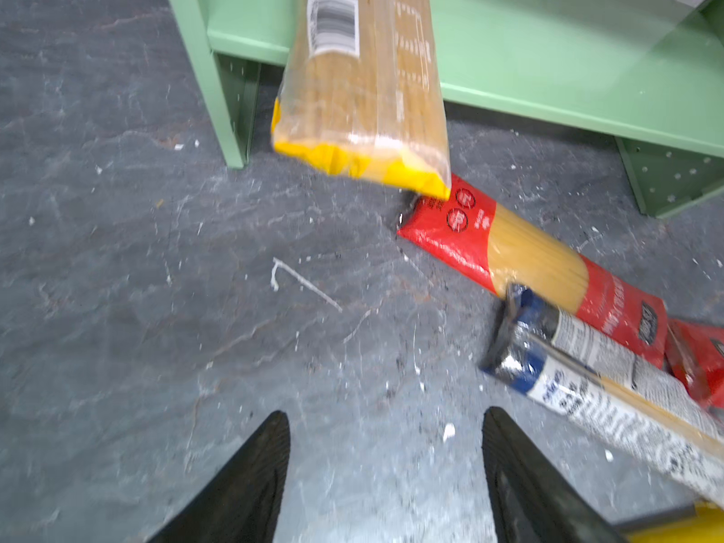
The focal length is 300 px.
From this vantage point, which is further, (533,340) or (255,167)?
(255,167)

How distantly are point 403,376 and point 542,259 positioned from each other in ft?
0.56

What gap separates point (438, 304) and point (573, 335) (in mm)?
119

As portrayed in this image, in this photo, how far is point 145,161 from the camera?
26.7 centimetres

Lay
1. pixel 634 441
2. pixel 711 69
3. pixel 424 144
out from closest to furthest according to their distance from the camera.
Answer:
pixel 424 144, pixel 634 441, pixel 711 69

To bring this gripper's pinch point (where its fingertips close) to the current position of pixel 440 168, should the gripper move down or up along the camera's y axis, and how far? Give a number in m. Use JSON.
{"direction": "up", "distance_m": 0.094}

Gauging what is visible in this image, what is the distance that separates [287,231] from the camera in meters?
0.27

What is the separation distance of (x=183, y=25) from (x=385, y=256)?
0.648ft

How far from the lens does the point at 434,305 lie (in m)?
0.28

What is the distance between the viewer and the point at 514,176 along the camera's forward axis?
342 mm

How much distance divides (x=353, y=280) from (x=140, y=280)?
159 millimetres

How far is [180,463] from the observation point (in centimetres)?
21.4

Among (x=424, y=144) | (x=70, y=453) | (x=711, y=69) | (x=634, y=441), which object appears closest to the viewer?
(x=424, y=144)

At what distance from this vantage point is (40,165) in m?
0.25

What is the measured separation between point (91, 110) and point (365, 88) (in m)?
0.27

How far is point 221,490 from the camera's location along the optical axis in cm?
6.9

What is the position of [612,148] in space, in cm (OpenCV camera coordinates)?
(35.7, -16.4, 39.6)

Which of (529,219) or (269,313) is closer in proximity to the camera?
(269,313)

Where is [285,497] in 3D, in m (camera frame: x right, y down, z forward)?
(-0.051, 0.143, 0.218)

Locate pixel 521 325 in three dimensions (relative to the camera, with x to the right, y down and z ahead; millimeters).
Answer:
(139, 43, 253)

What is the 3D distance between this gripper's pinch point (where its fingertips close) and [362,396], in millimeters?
155

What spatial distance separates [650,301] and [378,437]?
0.31 meters

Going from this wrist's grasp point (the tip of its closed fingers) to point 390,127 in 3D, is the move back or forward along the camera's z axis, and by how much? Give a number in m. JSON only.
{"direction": "forward", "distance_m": 0.036}

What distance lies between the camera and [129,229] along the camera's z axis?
249 mm

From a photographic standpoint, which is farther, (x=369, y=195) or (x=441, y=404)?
(x=369, y=195)

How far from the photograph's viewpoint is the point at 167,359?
22.9 cm

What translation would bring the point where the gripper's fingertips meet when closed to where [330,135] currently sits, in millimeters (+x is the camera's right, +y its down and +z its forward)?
(-20, -100, 30)
